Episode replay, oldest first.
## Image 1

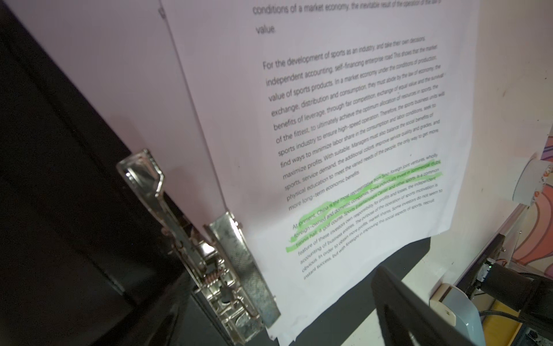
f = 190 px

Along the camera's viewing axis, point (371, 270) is 184 mm out.
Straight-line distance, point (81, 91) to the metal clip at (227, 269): 85 mm.
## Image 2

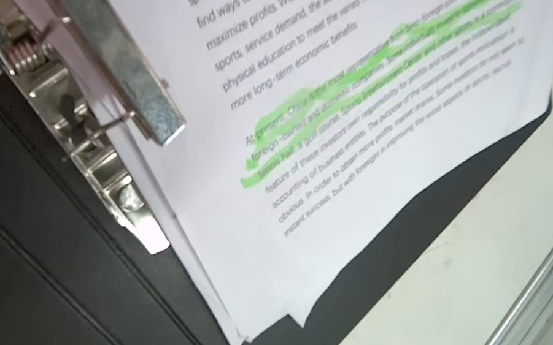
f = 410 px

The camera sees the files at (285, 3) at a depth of 141 mm.
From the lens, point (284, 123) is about 152 mm away.
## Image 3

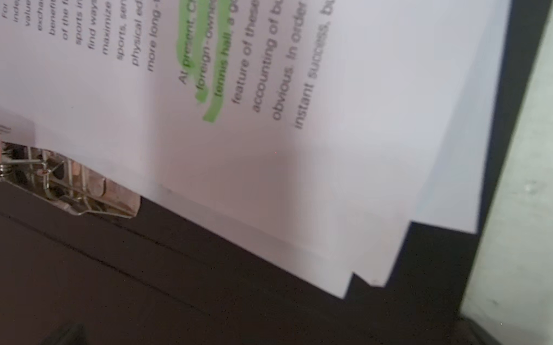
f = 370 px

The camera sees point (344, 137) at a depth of 92 mm.
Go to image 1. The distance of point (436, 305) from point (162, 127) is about 439 mm.
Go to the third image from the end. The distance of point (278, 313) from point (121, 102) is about 123 mm.
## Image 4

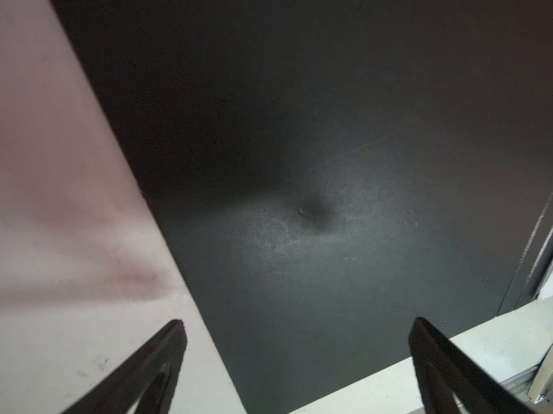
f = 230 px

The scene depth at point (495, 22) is 84 mm.
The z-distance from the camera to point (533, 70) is 97 mm.
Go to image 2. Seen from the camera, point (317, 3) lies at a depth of 149 mm.
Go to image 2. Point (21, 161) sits 105 mm from the camera.
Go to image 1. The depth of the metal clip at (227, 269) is 94 mm.
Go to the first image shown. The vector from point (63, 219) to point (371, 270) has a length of 213 mm.
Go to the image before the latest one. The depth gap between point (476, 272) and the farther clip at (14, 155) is 56 mm.
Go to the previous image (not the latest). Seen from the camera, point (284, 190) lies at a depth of 104 mm.
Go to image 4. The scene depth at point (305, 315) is 134 mm.
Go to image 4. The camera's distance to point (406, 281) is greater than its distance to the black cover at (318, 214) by 38 mm.
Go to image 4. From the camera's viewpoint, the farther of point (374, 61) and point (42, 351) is point (42, 351).
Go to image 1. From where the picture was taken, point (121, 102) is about 66 mm away.
